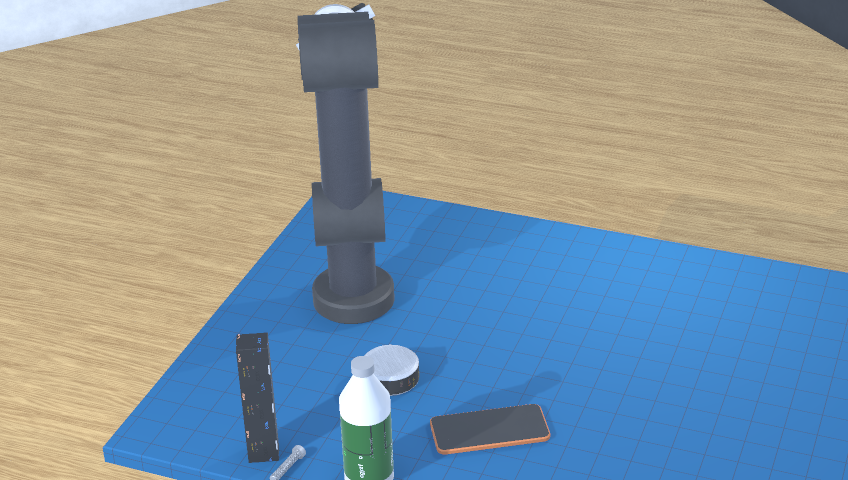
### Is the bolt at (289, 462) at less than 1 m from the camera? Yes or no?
no

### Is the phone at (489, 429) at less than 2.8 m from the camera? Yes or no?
yes

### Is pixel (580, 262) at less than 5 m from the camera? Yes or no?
yes

